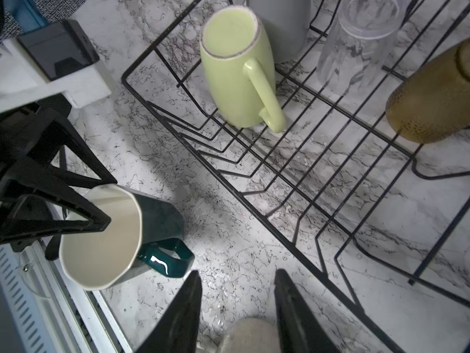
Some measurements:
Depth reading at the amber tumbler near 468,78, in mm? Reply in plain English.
160 millimeters from the camera.
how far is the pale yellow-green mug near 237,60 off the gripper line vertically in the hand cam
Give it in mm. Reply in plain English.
Approximately 91 millimeters up.
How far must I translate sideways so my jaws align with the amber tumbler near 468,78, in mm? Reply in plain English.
It's 187 millimeters right.
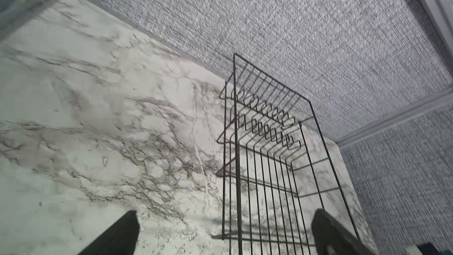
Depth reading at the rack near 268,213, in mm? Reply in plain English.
422 millimeters from the camera.
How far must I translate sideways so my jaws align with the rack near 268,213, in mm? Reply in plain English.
It's 110 millimeters right.
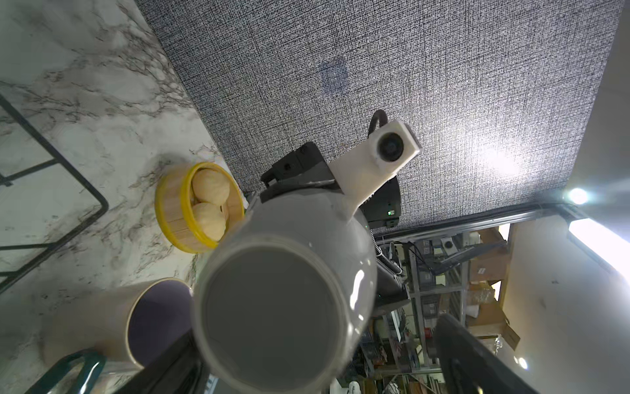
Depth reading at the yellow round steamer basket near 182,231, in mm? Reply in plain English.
376 millimeters from the camera.
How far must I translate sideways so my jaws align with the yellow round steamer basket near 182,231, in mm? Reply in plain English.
It's 238 millimeters left.
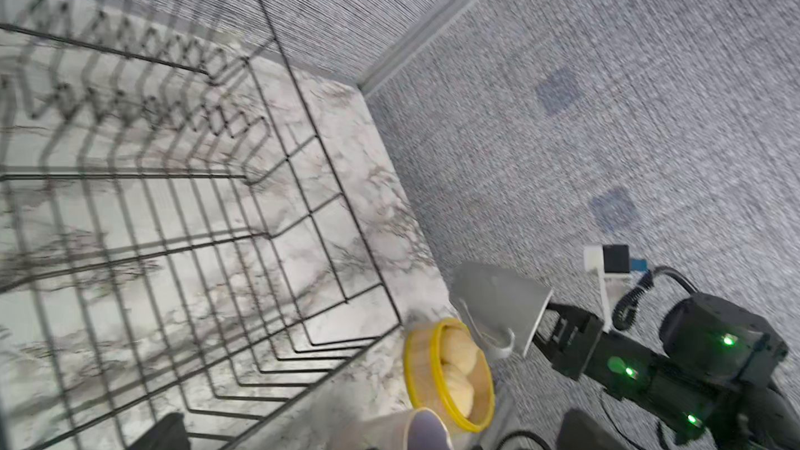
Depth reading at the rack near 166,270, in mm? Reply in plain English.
372 millimeters from the camera.
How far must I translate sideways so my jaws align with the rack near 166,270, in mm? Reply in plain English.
It's 199 millimeters left.
